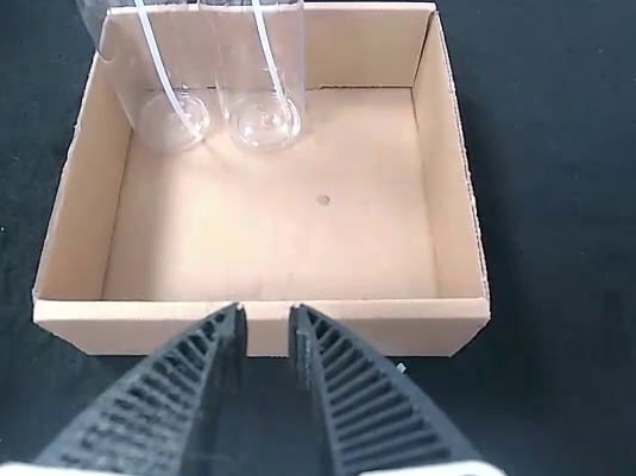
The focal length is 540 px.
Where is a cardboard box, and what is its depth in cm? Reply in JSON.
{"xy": [352, 223], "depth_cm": 26.4}
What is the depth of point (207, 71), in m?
0.270
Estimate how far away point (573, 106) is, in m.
0.295
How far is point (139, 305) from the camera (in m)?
0.202
